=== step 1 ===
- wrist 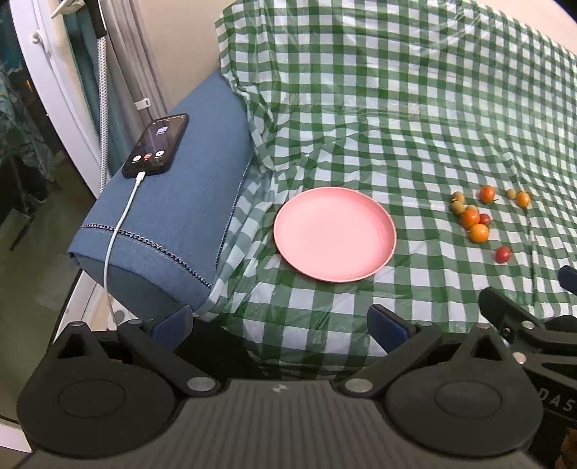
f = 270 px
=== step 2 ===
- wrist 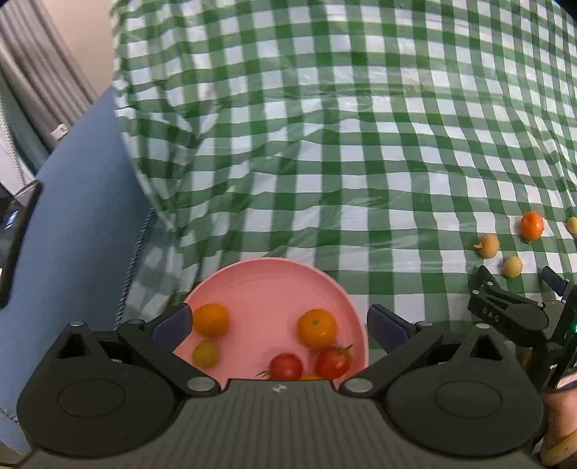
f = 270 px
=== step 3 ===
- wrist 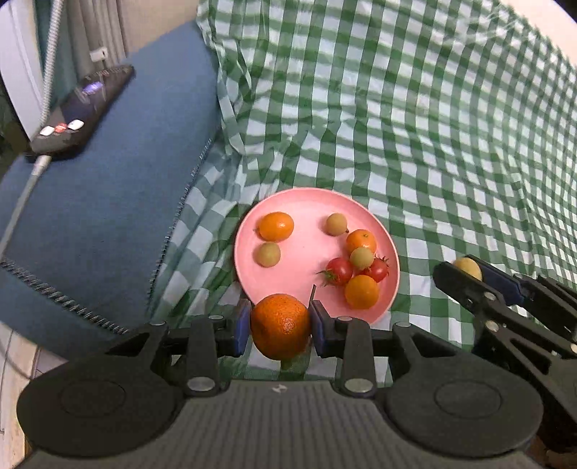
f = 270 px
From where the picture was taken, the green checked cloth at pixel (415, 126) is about 509 millimetres away.
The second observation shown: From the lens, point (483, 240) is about 252 millimetres away.
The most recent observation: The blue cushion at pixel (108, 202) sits 183 millimetres from the camera.
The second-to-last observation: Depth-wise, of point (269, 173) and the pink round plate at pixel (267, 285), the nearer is the pink round plate at pixel (267, 285).
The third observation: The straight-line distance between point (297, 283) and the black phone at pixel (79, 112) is 299 millimetres.
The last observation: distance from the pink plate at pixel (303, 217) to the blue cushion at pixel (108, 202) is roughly 235 millimetres
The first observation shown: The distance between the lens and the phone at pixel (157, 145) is 355 millimetres.
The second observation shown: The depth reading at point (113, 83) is 324 millimetres.
